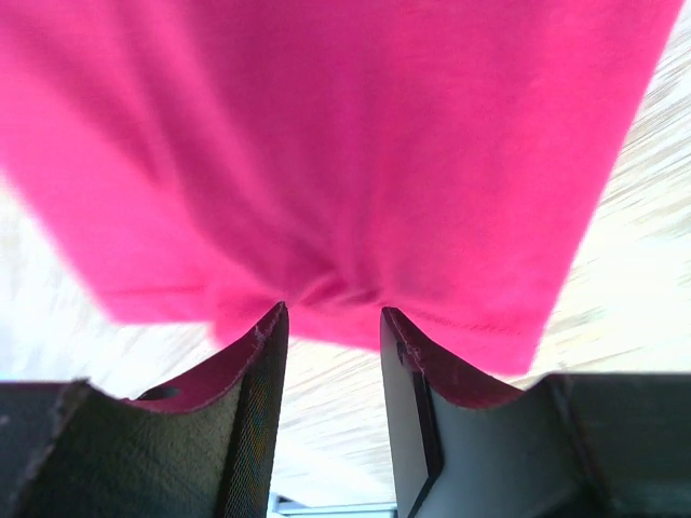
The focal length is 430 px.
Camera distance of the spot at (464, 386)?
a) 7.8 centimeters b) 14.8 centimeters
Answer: a
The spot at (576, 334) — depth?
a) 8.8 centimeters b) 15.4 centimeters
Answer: b
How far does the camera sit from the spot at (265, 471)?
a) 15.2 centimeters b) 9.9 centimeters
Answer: b
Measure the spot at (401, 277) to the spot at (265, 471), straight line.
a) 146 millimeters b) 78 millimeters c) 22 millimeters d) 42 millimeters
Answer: b
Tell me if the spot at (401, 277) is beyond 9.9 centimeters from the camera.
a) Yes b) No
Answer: a
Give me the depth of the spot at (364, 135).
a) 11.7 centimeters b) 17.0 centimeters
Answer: a
